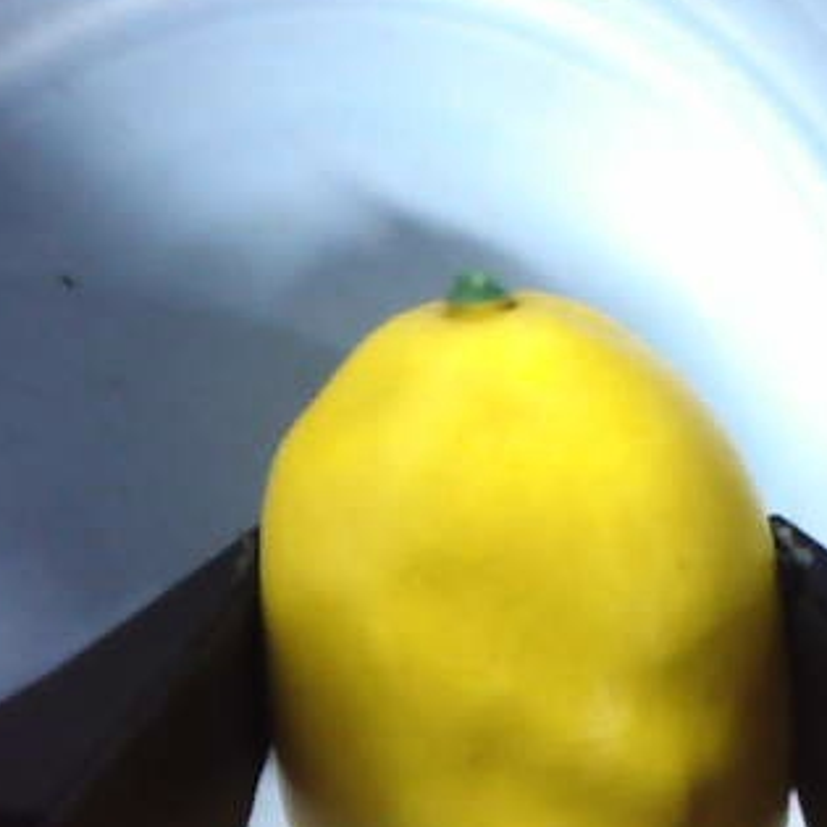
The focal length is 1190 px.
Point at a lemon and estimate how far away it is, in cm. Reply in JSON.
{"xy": [523, 620], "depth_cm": 10.4}
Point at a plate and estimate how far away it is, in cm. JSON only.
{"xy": [132, 35], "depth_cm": 19.4}
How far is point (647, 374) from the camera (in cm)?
12.5
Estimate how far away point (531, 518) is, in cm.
10.7
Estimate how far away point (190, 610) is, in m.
0.107
